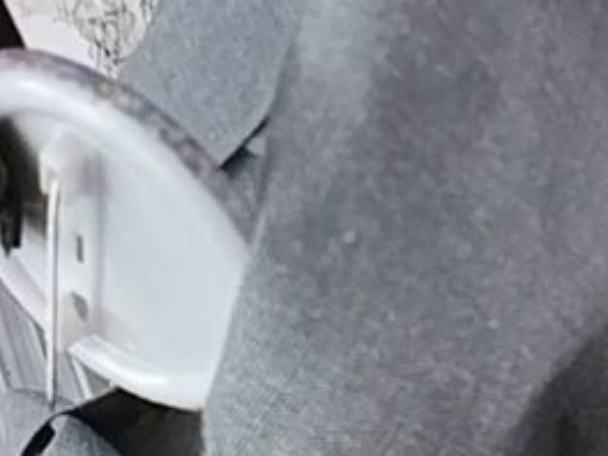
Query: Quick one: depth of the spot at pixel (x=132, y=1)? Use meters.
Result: I'd say 0.270 meters.
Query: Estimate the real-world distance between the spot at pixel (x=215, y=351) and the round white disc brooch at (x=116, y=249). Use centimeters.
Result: Best guess: 1.4 centimeters.
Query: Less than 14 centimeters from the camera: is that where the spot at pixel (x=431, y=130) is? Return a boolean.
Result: true
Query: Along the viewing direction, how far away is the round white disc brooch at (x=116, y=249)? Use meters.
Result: Its depth is about 0.074 meters.
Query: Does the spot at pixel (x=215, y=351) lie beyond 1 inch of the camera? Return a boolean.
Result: true
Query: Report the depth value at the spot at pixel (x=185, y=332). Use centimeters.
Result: Maybe 7.8 centimeters.
